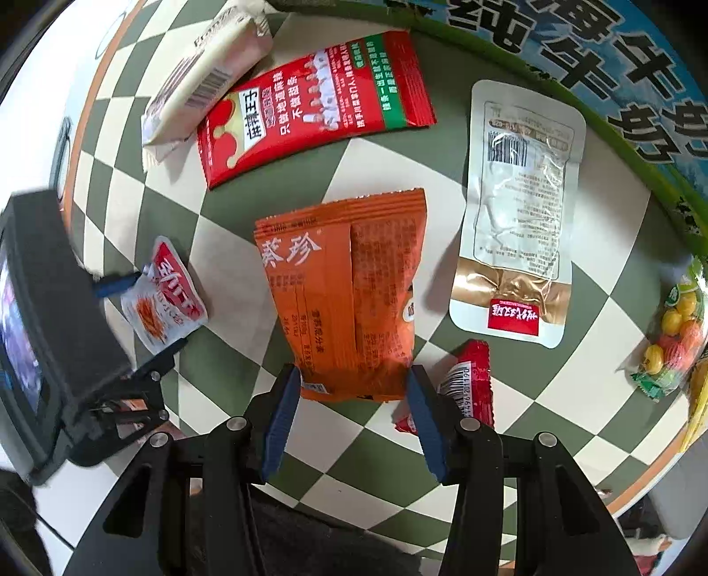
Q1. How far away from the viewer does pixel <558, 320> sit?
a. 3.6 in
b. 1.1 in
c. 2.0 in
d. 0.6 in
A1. a

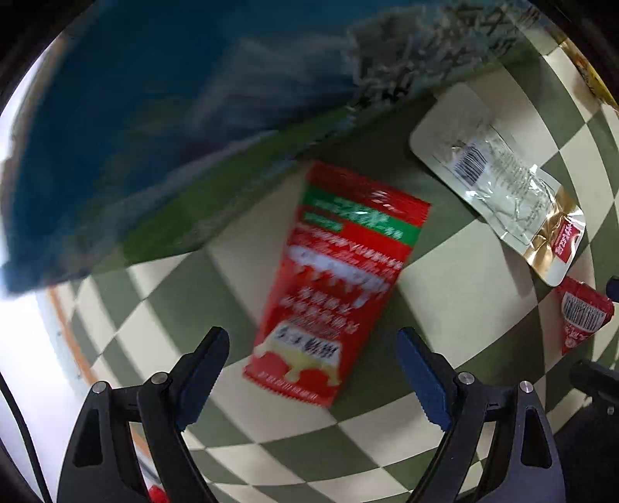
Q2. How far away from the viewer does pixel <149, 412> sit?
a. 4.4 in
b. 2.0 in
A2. b

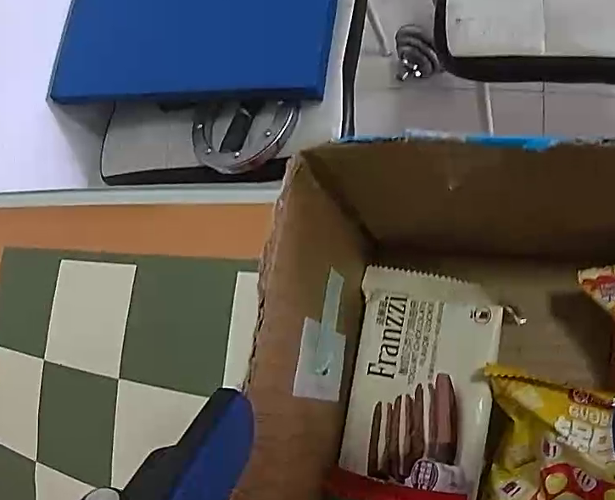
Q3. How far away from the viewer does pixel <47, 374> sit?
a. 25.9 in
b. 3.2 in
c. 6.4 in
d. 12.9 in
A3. d

